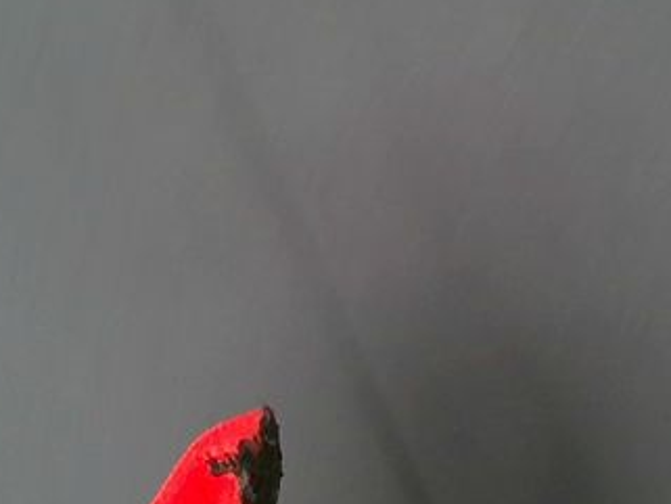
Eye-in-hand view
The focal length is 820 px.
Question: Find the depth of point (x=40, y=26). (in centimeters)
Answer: 21

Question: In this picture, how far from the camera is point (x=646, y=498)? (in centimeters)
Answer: 21

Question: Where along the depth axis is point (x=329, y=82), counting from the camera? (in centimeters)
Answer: 20

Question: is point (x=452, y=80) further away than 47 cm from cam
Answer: No.

